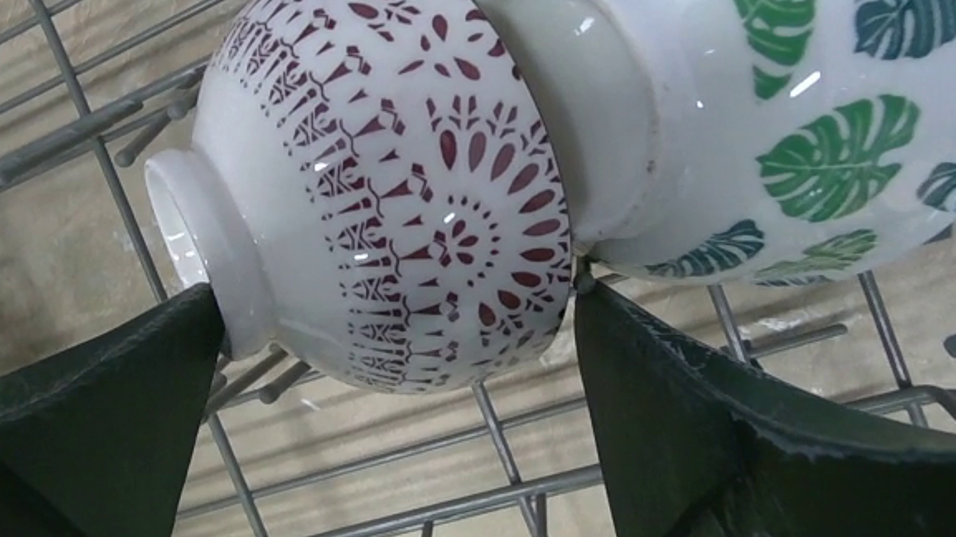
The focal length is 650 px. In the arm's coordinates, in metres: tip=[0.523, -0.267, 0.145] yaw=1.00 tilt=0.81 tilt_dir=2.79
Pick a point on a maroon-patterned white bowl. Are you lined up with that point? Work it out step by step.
Maroon-patterned white bowl: at (376, 183)
Going straight down, the gripper lands at: (398, 296)
Error right in the image ~ 0.007 m (as if seen from straight overhead; perspective puts the point's pixel left of the landing spot)
Error up in the image ~ 0.028 m
Image right, in the arm's axes = (cos(yaw), sin(yaw)) = (cos(1.00), sin(1.00)) = (0.540, 0.841)
Image up, in the arm's axes = (-sin(yaw), cos(yaw)) = (-0.841, 0.540)
Move = error right * image right + error up * image up = 0.007 * (0.540, 0.841) + 0.028 * (-0.841, 0.540) = (-0.020, 0.021) m
Goal = tip + move = (0.523, -0.267) + (-0.020, 0.021) = (0.503, -0.246) m
Length of the move = sqrt((-0.020)**2 + 0.021**2) = 0.029 m
Lined up (within 0.02 m)? 0.029 >= 0.02, so no
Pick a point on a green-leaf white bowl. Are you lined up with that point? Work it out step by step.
Green-leaf white bowl: at (758, 17)
Going straight down, the gripper lands at: (398, 296)
Error right in the image ~ 0.065 m
Error up in the image ~ 0.052 m
Image right, in the arm's axes = (cos(yaw), sin(yaw)) = (cos(1.00), sin(1.00)) = (0.540, 0.841)
Image up, in the arm's axes = (-sin(yaw), cos(yaw)) = (-0.841, 0.540)
Move = error right * image right + error up * image up = 0.065 * (0.540, 0.841) + 0.052 * (-0.841, 0.540) = (-0.009, 0.083) m
Goal = tip + move = (0.523, -0.267) + (-0.009, 0.083) = (0.514, -0.184) m
Length of the move = sqrt((-0.009)**2 + 0.083**2) = 0.083 m
Lined up (within 0.02 m)? 0.083 >= 0.02, so no
